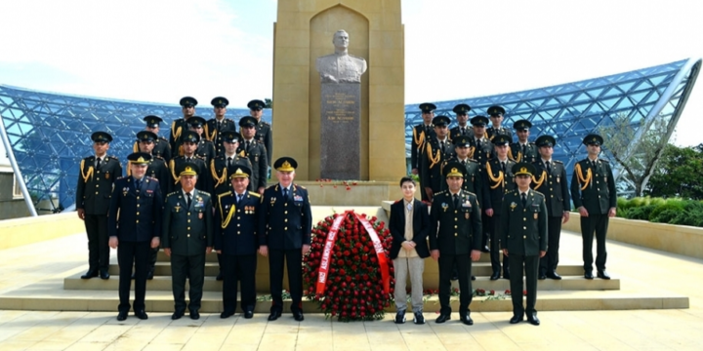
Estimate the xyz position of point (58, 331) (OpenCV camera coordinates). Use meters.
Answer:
(-3.18, 1.70, 5.26)

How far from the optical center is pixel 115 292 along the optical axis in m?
6.65

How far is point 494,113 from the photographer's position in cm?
816

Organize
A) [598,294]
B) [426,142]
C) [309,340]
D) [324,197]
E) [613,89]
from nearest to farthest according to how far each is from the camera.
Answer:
1. [309,340]
2. [598,294]
3. [426,142]
4. [324,197]
5. [613,89]

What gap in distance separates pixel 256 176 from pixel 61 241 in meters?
9.13

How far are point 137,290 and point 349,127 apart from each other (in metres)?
7.31

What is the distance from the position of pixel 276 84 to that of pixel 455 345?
381 inches

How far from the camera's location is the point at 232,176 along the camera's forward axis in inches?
237

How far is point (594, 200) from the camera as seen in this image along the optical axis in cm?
733

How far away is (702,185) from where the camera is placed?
99.9 ft

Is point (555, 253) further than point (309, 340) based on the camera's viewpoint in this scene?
Yes

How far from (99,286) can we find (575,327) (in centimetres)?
628

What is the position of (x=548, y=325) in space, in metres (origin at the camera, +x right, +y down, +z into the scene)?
(2.31, 1.76, 5.70)

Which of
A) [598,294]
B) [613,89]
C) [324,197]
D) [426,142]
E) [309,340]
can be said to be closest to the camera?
[309,340]

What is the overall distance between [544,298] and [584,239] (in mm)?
1462

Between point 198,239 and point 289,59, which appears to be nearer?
point 198,239

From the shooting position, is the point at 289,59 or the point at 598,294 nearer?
the point at 598,294

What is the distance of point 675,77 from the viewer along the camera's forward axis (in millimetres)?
38594

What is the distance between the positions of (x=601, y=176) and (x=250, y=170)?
5220 millimetres

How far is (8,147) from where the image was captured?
42375 millimetres

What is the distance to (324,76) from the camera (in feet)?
39.6

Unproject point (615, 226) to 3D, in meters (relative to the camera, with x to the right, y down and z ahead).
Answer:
(8.07, 1.57, 14.83)

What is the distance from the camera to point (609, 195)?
24.2ft
